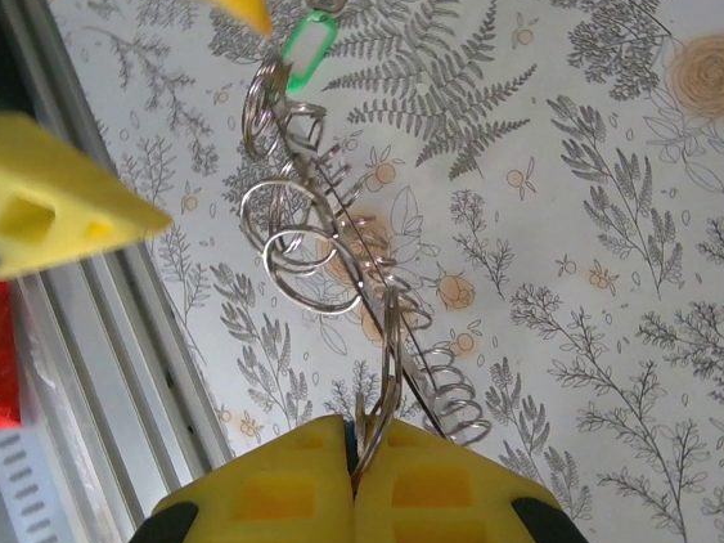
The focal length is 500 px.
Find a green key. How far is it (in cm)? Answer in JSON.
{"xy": [311, 41], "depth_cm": 27.3}
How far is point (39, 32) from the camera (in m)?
0.320
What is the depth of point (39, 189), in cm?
10.6
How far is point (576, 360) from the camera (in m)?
0.247
